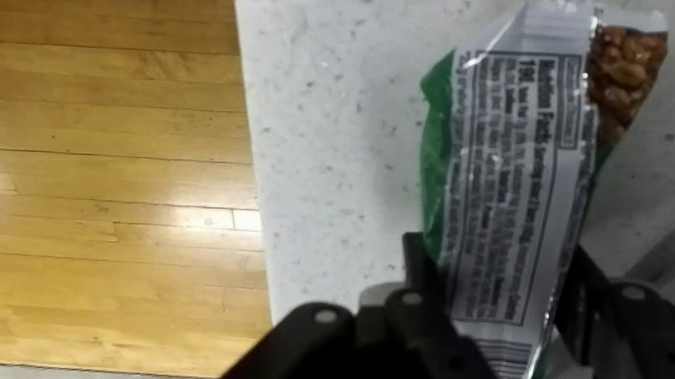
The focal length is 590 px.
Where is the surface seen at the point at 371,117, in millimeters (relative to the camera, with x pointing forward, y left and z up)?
(165, -10, 20)

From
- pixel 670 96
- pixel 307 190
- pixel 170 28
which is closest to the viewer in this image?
pixel 670 96

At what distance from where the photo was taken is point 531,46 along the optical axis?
12.2 cm

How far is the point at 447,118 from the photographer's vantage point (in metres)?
0.130

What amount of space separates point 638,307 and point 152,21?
109.1 centimetres

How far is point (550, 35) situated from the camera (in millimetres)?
121

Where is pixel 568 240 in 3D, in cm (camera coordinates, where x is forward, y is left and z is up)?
(13.4, -5.4, -1.2)

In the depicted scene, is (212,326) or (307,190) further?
(212,326)

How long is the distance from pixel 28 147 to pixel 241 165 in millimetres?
449

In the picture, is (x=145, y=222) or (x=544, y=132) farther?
(x=145, y=222)

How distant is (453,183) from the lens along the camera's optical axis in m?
0.132

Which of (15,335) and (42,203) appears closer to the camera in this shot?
(42,203)

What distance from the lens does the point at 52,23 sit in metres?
1.109

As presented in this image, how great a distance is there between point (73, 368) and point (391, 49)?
179.3cm

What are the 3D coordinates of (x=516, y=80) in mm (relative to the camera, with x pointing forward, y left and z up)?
(123, -38, 23)

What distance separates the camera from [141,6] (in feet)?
3.503

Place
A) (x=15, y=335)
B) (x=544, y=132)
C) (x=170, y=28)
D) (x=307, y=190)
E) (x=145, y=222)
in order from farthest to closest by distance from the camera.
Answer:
(x=15, y=335) → (x=145, y=222) → (x=170, y=28) → (x=307, y=190) → (x=544, y=132)

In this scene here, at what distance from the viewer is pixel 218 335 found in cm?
153.5

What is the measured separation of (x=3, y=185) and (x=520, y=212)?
56.67 inches

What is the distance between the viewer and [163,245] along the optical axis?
1390 mm

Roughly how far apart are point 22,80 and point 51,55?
0.302ft

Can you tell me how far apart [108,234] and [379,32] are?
4.460ft

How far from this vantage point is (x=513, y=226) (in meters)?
0.134
